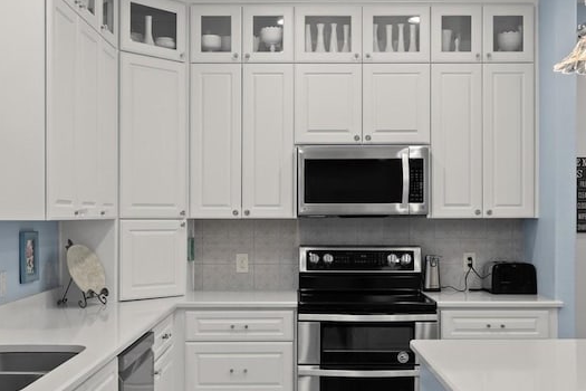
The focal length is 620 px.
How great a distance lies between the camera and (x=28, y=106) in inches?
93.6

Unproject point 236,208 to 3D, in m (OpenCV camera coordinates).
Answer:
(-0.33, 0.08, 3.67)

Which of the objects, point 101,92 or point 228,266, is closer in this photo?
point 101,92

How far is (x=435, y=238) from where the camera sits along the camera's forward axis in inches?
156

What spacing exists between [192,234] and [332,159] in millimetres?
1011

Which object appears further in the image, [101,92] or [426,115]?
[426,115]

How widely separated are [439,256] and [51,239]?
90.3 inches

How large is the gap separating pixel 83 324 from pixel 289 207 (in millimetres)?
1405

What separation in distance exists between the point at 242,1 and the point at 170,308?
1819mm

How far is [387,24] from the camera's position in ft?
12.2

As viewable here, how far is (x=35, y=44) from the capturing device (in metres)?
2.38

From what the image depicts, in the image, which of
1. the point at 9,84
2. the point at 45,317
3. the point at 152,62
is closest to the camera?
the point at 9,84

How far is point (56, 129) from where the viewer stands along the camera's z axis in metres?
2.46

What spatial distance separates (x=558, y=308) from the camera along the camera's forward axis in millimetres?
3393

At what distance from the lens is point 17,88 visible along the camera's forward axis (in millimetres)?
2379

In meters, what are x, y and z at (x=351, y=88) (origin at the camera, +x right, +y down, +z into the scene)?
(0.34, -0.63, 3.68)

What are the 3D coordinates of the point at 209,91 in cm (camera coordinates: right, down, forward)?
(-49, -61, 368)

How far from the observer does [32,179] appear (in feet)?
7.79

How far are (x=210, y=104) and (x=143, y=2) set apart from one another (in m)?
0.66

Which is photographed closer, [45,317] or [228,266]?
[45,317]

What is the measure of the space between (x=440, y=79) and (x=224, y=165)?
4.47 ft

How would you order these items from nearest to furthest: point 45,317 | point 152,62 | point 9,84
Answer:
point 9,84
point 45,317
point 152,62

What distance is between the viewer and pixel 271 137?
3.67 m
